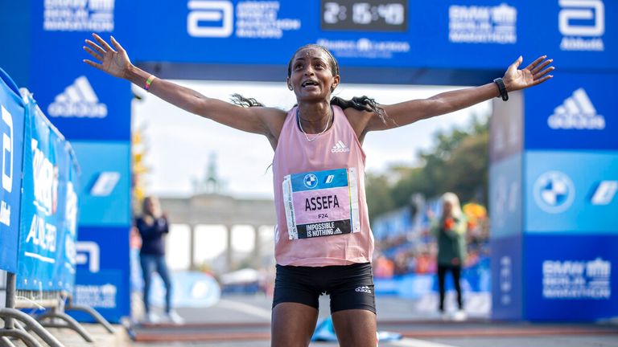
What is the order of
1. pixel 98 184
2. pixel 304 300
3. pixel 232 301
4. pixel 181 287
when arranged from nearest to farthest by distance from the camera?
pixel 304 300 → pixel 98 184 → pixel 181 287 → pixel 232 301

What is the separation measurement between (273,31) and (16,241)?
698 centimetres

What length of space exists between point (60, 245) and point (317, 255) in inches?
150

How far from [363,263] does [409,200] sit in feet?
246

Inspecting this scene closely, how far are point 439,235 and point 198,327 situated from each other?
402 centimetres

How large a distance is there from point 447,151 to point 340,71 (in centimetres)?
6280

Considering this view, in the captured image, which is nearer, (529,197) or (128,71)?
(128,71)

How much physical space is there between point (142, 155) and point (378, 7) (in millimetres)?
18288

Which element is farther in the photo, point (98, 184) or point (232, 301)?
point (232, 301)

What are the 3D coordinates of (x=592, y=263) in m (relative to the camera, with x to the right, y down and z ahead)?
(3.88, 1.24, 12.38)

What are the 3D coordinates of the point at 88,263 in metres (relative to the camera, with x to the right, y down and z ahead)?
(-2.82, 1.15, 11.55)

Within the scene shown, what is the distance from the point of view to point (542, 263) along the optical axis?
12.4m

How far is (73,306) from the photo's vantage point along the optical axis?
364 inches

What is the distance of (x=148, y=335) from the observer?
1043cm

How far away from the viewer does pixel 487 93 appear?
4730 mm

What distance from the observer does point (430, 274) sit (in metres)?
30.0

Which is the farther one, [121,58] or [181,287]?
[181,287]

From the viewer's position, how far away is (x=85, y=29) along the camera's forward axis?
11641 mm

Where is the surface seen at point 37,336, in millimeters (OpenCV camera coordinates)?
(-2302, 1388, 7660)

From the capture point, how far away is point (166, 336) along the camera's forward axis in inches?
406

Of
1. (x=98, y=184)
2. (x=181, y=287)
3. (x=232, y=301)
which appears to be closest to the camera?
(x=98, y=184)

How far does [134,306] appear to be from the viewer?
2005 cm

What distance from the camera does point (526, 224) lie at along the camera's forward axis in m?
12.5
